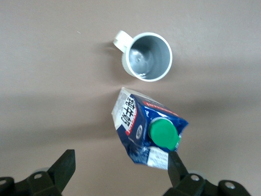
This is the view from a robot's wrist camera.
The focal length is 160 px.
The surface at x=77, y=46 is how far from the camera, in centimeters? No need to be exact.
34 centimeters
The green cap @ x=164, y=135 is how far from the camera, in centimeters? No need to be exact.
19 centimeters
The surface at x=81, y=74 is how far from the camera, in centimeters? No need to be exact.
35 centimeters
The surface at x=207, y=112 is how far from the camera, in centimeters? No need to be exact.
42 centimeters
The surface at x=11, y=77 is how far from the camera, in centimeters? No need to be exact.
33 centimeters
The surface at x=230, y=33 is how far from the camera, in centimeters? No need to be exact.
39 centimeters
